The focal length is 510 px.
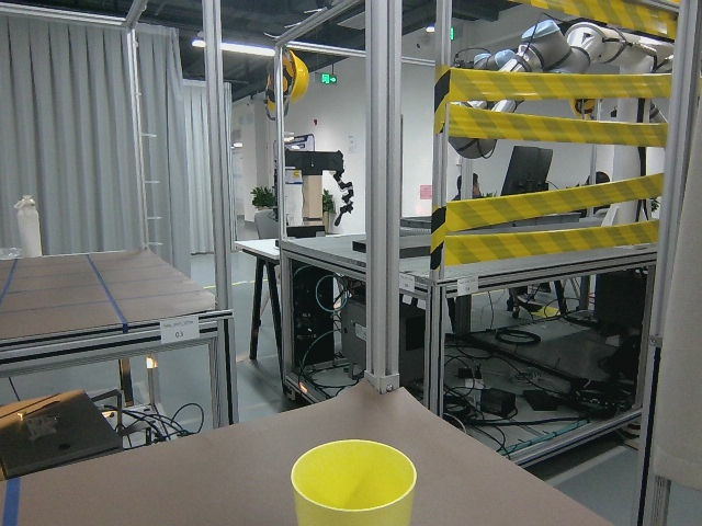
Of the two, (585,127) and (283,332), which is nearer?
(585,127)

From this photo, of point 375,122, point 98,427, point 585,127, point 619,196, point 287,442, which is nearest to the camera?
point 287,442

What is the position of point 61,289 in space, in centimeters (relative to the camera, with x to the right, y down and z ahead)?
(-79.1, 6.8, 139.1)

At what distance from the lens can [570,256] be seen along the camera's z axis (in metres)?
1.719

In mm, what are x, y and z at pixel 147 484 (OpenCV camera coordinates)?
(-188, 203, 469)

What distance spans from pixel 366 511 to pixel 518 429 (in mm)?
1927

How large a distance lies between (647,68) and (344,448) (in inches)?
85.33

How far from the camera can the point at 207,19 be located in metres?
1.056

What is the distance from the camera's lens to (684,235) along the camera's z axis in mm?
775

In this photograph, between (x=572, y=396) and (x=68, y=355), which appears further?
(x=572, y=396)

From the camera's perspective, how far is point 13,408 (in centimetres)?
167.3

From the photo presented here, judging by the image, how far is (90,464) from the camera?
0.501 metres

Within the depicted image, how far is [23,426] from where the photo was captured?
1550 mm

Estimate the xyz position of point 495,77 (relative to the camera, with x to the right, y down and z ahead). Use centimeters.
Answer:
(41.6, -54.3, 146.9)

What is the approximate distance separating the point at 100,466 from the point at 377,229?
39.1cm

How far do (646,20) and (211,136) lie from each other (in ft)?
5.202

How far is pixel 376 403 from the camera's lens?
636 mm

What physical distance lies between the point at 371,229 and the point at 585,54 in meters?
1.570

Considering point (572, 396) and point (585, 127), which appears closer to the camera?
point (585, 127)

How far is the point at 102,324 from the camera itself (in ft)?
3.417

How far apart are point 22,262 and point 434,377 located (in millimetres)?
1559

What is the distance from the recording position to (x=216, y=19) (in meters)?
1.061

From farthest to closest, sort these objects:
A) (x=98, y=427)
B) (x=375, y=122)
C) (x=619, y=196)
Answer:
1. (x=619, y=196)
2. (x=98, y=427)
3. (x=375, y=122)
